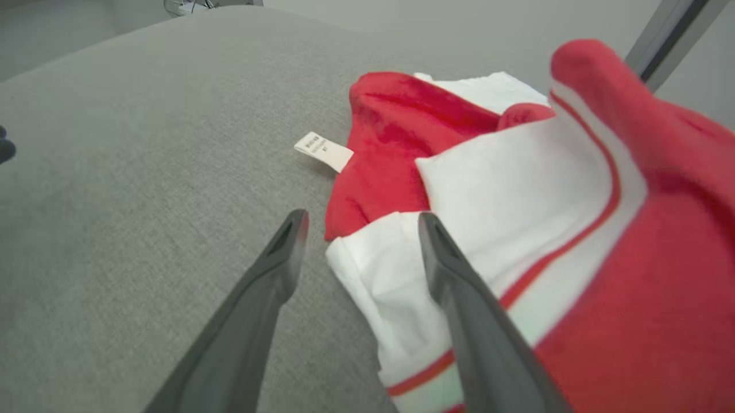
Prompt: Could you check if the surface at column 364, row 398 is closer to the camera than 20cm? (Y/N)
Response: Y.

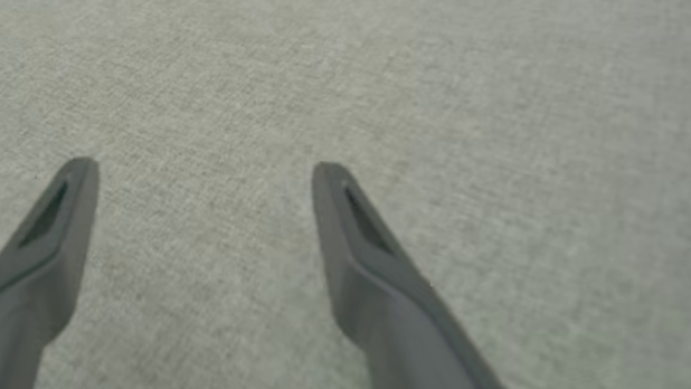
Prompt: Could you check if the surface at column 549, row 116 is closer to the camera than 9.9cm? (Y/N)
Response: N.

